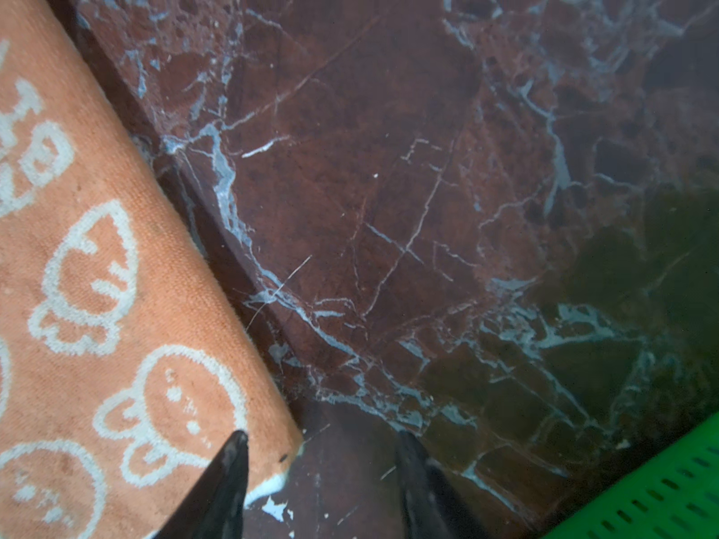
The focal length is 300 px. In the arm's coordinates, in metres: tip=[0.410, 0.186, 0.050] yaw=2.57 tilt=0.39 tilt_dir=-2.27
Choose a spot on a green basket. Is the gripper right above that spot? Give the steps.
Green basket: pixel (663, 502)
Where the gripper would land: (310, 385)
Gap right in the image ≈ 0.138 m
Gap up in the image ≈ -0.037 m
Image right, in the arm's axes = (cos(yaw), sin(yaw)) = (cos(2.57), sin(2.57)) = (-0.841, 0.541)
Image up, in the arm's axes = (-sin(yaw), cos(yaw)) = (-0.541, -0.841)
Move = gap right · image right + gap up · image up = 0.138 · (-0.841, 0.541) + (-0.037) · (-0.541, -0.841) = (-0.096, 0.106) m
Goal = tip + move = (0.410, 0.186) + (-0.096, 0.106) = (0.314, 0.292) m
Length of the move = √((-0.096)² + 0.106²) = 0.143 m
Lined up (within 0.02 m)? 0.143 ≥ 0.02, so no
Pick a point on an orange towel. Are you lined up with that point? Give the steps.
Orange towel: pixel (82, 373)
Where the gripper would land: (310, 385)
Gap right in the image ≈ -0.091 m
Gap up in the image ≈ 0.010 m
Image right, in the arm's axes = (cos(yaw), sin(yaw)) = (cos(2.57), sin(2.57)) = (-0.841, 0.541)
Image up, in the arm's axes = (-sin(yaw), cos(yaw)) = (-0.541, -0.841)
Move = gap right · image right + gap up · image up = -0.091 · (-0.841, 0.541) + 0.010 · (-0.541, -0.841) = (0.071, -0.058) m
Goal = tip + move = (0.410, 0.186) + (0.071, -0.058) = (0.481, 0.128) m
Length of the move = √(0.071² + (-0.058)²) = 0.092 m
Lined up (within 0.02 m)? 0.092 ≥ 0.02, so no
